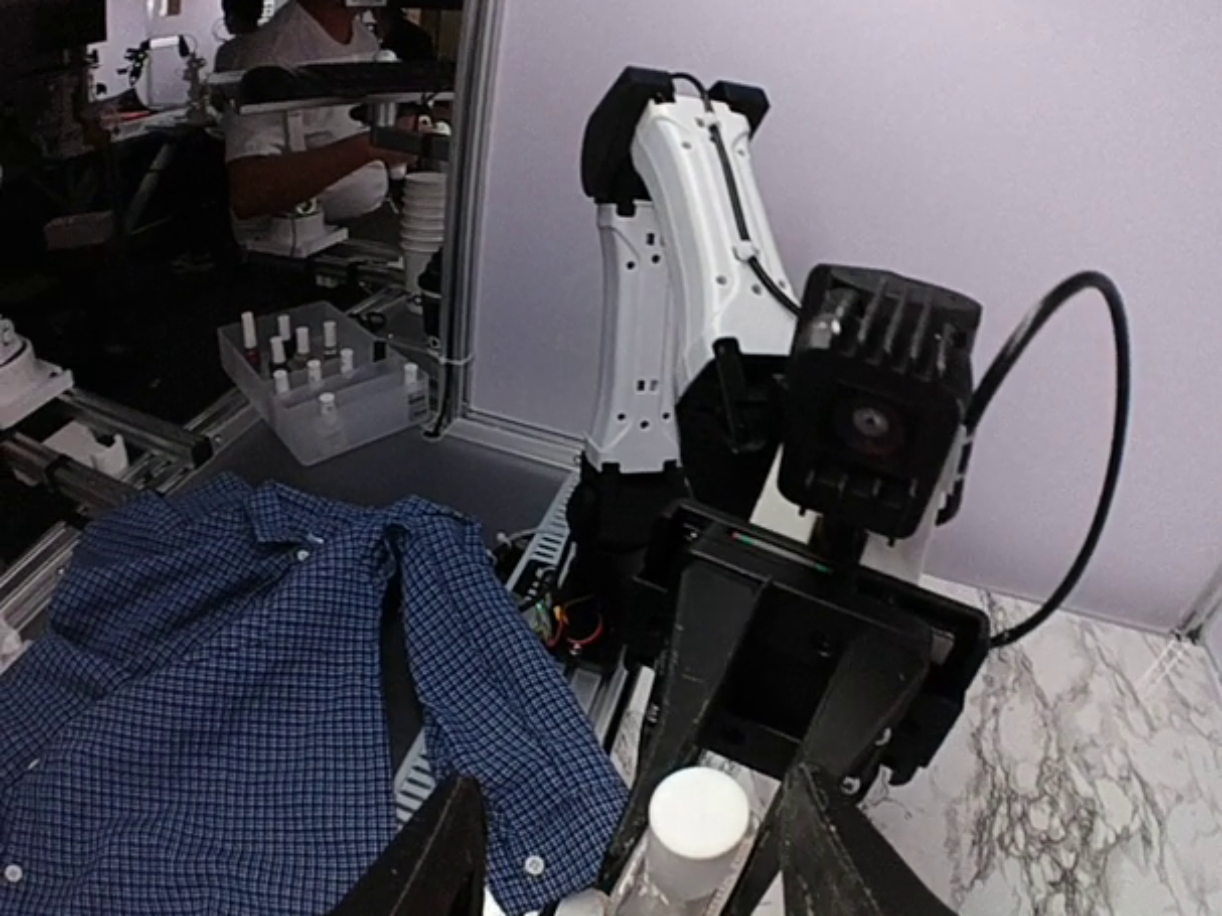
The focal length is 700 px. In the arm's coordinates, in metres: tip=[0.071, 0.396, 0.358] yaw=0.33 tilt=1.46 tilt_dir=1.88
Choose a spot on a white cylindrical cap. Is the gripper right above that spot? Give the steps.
White cylindrical cap: pixel (699, 810)
Where the gripper would land: (628, 820)
Gap right in the picture ≈ 0.011 m
Gap up in the picture ≈ 0.001 m
Picture right, in the arm's axes = (cos(yaw), sin(yaw)) = (cos(0.33), sin(0.33)) = (0.946, 0.324)
Picture up, in the arm's axes = (-sin(yaw), cos(yaw)) = (-0.324, 0.946)
Move = gap right · picture right + gap up · picture up = 0.011 · (0.946, 0.324) + 0.001 · (-0.324, 0.946) = (0.010, 0.005) m
Goal = tip + move = (0.071, 0.396) + (0.010, 0.005) = (0.081, 0.401) m
Distance to move = √(0.010² + 0.005²) = 0.011 m
Lined up (within 0.02 m)? 0.011 < 0.02, so yes
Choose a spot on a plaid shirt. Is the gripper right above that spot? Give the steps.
Plaid shirt: pixel (198, 786)
Where the gripper would land: (628, 820)
Gap right in the picture ≈ -0.235 m
Gap up in the picture ≈ 0.143 m
Picture right, in the arm's axes = (cos(yaw), sin(yaw)) = (cos(0.33), sin(0.33)) = (0.946, 0.324)
Picture up, in the arm's axes = (-sin(yaw), cos(yaw)) = (-0.324, 0.946)
Move = gap right · picture right + gap up · picture up = -0.235 · (0.946, 0.324) + 0.143 · (-0.324, 0.946) = (-0.269, 0.059) m
Goal = tip + move = (0.071, 0.396) + (-0.269, 0.059) = (-0.198, 0.455) m
Distance to move = √((-0.269)² + 0.059²) = 0.275 m
Lined up (within 0.02 m)? 0.275 ≥ 0.02, so no
